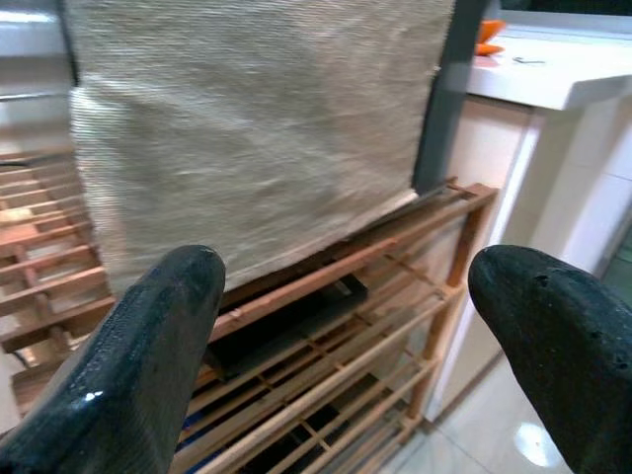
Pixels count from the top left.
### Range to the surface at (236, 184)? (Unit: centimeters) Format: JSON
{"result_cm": 26.6}

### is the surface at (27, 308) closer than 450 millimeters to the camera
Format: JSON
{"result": true}

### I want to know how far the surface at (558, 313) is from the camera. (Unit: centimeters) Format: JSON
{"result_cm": 6.9}

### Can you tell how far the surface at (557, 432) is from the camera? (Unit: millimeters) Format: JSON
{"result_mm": 74}

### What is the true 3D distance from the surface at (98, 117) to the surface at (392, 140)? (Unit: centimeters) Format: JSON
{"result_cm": 25.3}

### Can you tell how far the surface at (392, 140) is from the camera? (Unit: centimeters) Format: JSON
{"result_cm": 37.5}

